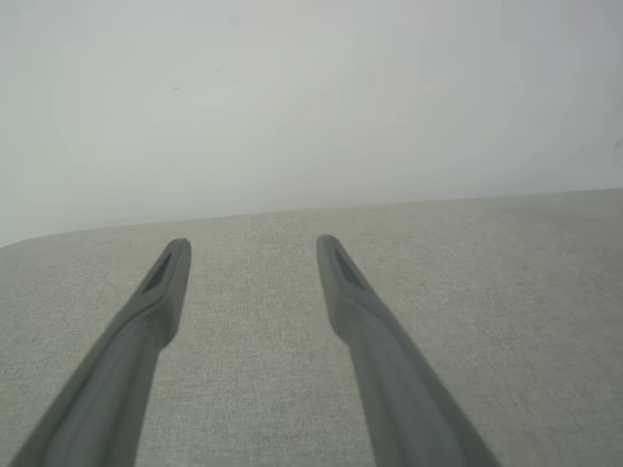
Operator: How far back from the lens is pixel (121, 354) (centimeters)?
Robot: approximately 6.3 centimeters
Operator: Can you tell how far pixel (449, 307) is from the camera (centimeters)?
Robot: approximately 27.4 centimeters
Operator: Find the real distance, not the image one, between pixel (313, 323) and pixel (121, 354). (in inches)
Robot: approximately 8.0 inches
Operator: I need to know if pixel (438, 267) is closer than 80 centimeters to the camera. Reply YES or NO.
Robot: YES
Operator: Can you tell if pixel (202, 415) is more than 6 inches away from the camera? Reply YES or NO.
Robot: YES
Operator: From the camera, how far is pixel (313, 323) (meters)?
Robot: approximately 0.257 meters
